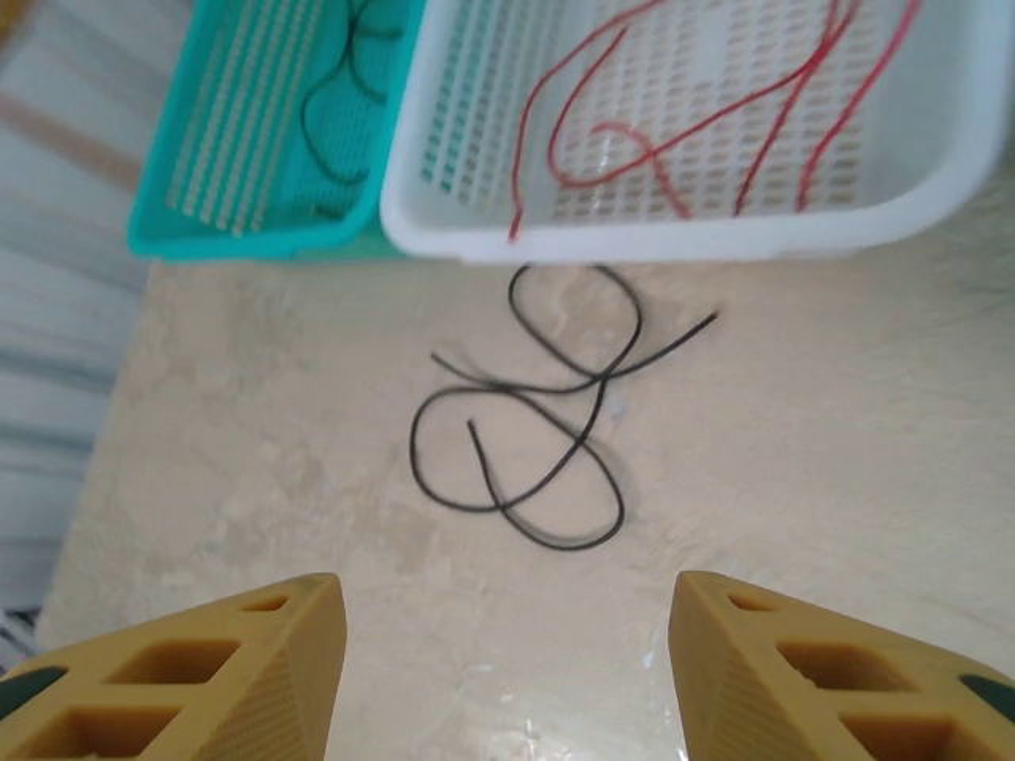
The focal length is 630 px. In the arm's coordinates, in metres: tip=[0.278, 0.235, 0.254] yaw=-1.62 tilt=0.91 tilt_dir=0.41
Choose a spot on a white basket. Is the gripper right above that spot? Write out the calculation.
White basket: pixel (470, 103)
Going straight down, the gripper lands at: (766, 590)
Gap right in the image: about -0.117 m
Gap up in the image: about 0.270 m
Image right, in the arm's axes = (cos(yaw), sin(yaw)) = (cos(-1.62), sin(-1.62)) = (-0.049, -0.999)
Image up, in the arm's axes = (-sin(yaw), cos(yaw)) = (0.999, -0.049)
Move = gap right * image right + gap up * image up = -0.117 * (-0.049, -0.999) + 0.270 * (0.999, -0.049) = (0.275, 0.104) m
Target = tip + move = (0.278, 0.235) + (0.275, 0.104) = (0.553, 0.339) m
Length of the move = sqrt(0.275^2 + 0.104^2) = 0.294 m
Lined up (within 0.02 m)? 0.294 >= 0.02, so no
